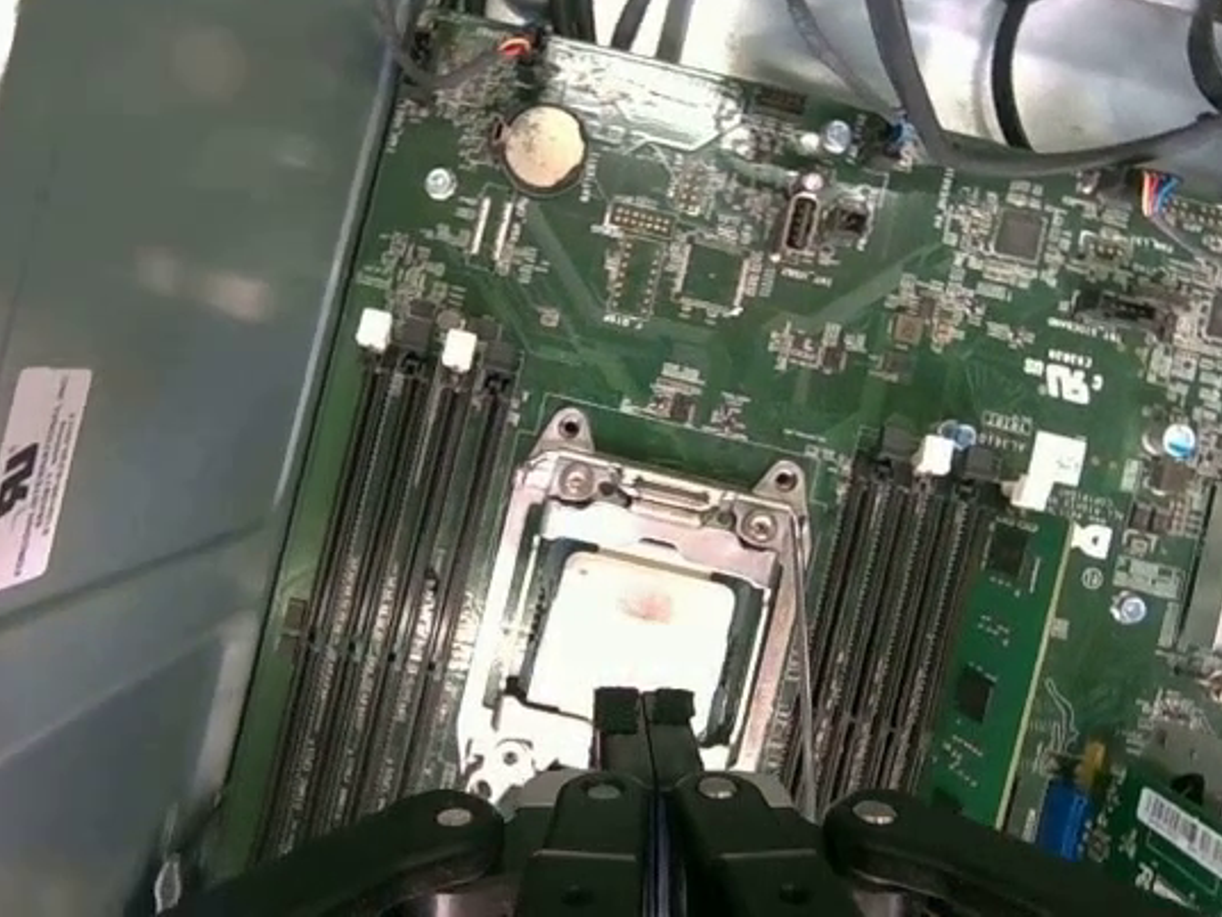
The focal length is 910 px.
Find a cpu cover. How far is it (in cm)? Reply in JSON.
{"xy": [655, 498], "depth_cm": 22.1}
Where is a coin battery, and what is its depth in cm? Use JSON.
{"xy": [534, 149], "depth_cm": 22.4}
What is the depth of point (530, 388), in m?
0.23
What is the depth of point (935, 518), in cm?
22.3
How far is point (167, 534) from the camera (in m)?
0.17
